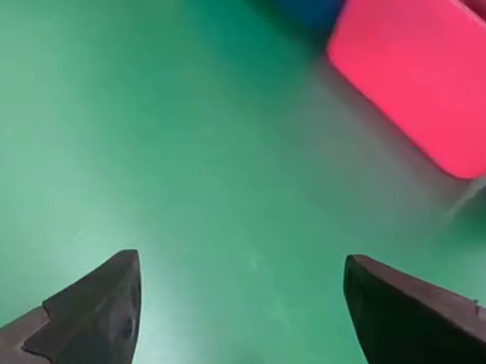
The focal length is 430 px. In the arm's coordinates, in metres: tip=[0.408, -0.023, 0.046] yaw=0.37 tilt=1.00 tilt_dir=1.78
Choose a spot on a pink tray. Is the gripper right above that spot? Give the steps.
Pink tray: pixel (478, 40)
Going straight down, the gripper lands at: (205, 329)
Offset right in the picture ≈ 0.103 m
Offset up in the picture ≈ 0.110 m
Picture right, in the arm's axes = (cos(yaw), sin(yaw)) = (cos(0.37), sin(0.37)) = (0.932, 0.362)
Picture up, in the arm's axes = (-sin(yaw), cos(yaw)) = (-0.362, 0.932)
Move = offset right · picture right + offset up · picture up = 0.103 · (0.932, 0.362) + 0.110 · (-0.362, 0.932) = (0.056, 0.140) m
Goal = tip + move = (0.408, -0.023) + (0.056, 0.140) = (0.464, 0.117) m
Distance to move = √(0.056² + 0.140²) = 0.151 m
Lined up (within 0.02 m)? 0.151 ≥ 0.02, so no
